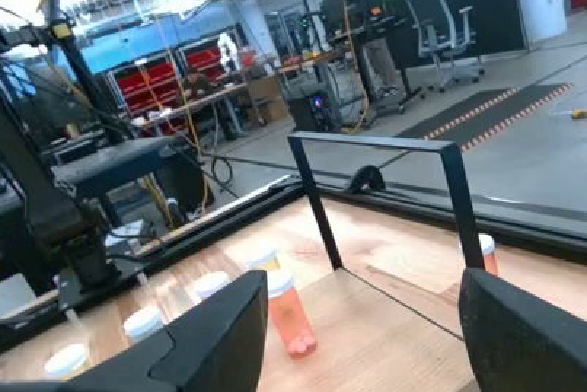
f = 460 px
left or right from the fingertips to the white cap near [69, 359]: left
move to the small red-filled bottle near [284, 308] in tool frame: 3 centimetres left, then 14 centimetres down, then 20 centimetres forward
Tool tip up/down in camera frame to the white cap near [69, 359]: down
forward distance from fingertips along the gripper's pointing direction to the white cap near [69, 359]: 20 centimetres
